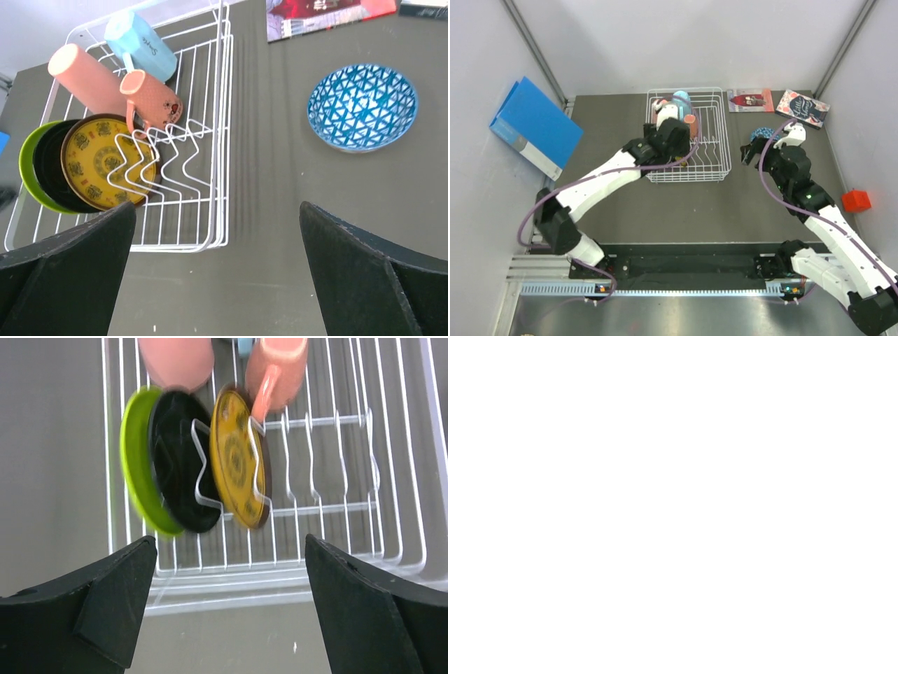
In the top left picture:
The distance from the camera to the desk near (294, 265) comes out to 34 centimetres.
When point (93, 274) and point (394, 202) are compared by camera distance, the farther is point (394, 202).
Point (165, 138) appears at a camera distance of 48 centimetres.
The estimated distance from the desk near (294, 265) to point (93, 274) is 29 centimetres.
